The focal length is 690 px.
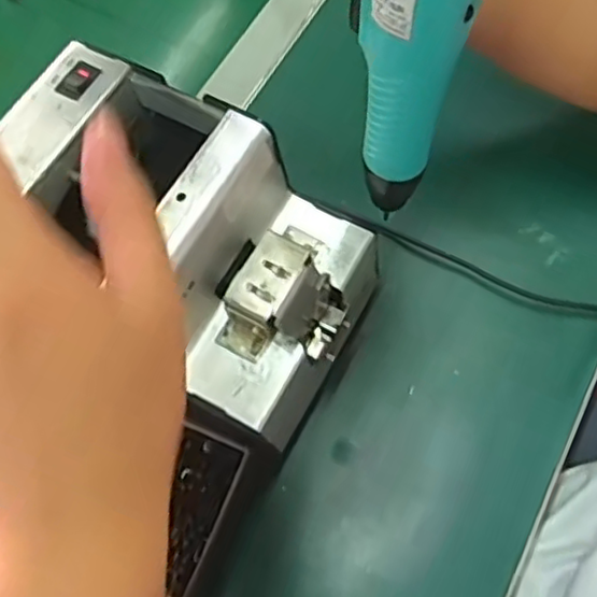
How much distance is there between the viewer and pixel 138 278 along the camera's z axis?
0.658 feet

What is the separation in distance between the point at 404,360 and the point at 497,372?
0.06 metres

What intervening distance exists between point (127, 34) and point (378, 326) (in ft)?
1.15

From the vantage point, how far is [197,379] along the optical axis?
0.36m

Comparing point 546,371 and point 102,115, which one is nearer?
point 102,115

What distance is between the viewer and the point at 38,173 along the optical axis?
0.34 meters

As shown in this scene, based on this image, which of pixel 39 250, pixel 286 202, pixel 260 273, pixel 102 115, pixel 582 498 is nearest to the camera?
pixel 39 250

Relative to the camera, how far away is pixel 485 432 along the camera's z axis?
40.9cm

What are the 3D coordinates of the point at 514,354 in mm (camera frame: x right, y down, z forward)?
(134, 34, 421)

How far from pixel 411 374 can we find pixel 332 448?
6.4 centimetres

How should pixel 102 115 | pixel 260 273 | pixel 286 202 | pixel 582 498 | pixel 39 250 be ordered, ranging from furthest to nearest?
pixel 582 498
pixel 286 202
pixel 260 273
pixel 102 115
pixel 39 250

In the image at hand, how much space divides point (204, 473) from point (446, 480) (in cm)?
13.8

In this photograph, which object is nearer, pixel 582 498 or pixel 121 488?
pixel 121 488

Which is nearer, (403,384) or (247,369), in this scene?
(247,369)

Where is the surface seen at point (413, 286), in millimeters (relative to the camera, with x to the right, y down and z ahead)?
(75, -8, 442)

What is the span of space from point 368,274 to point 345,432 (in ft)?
0.31

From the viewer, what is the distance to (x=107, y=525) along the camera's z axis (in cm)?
20.8

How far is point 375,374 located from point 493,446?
0.08 metres

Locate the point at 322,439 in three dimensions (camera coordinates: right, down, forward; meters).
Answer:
(0.015, 0.082, 0.416)

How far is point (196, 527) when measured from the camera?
0.39 m

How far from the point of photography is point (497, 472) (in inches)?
15.78

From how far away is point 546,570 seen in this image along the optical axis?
19.39 inches

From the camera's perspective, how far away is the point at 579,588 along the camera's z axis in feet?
1.54
